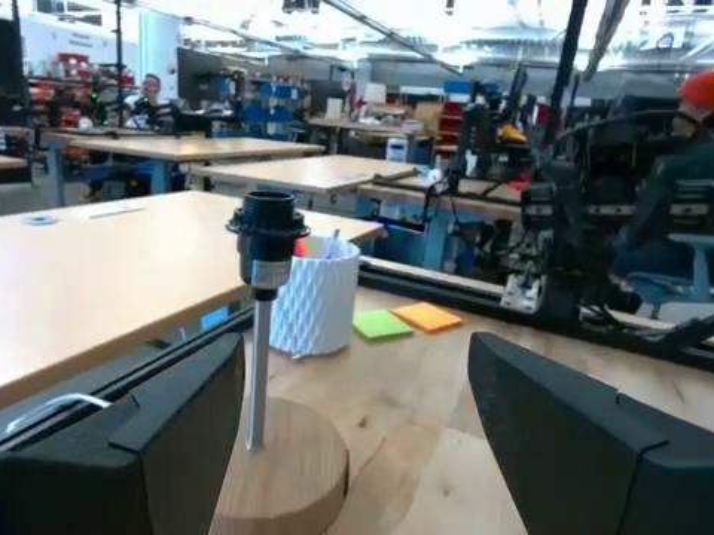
(1) Calculate the distance from the stand @ <268, 237> to point <399, 26>.
[A] 2.18 m [B] 3.36 m [C] 5.20 m
Solution: C
(2) Judging from the image, how far is point <264, 30> from point <165, 425>?
[A] 3.59 m [B] 8.17 m [C] 2.38 m [D] 5.42 m
Solution: D
(3) What depth would a depth sensor at the camera report for point <399, 26>?
[A] 10.98 m [B] 7.32 m [C] 4.88 m
Solution: C
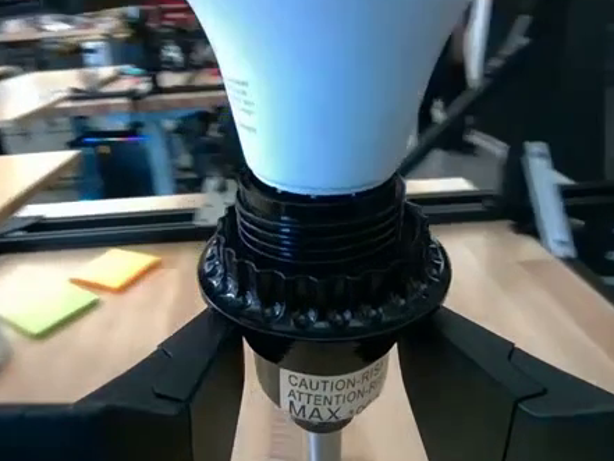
(4) Calculate the distance from point <84, 4> to the black ribbed lamp socket @ <325, 270>.
[A] 0.19 m [B] 0.12 m
Solution: B
(5) Judging from the image, how far is point <134, 107> from point <418, 67>?
[A] 1.54 m [B] 2.17 m [C] 3.04 m [D] 4.26 m
Solution: B
(6) What depth would a depth sensor at the camera report for the black ribbed lamp socket @ <325, 270>?
[A] 0.08 m [B] 0.04 m
Solution: A
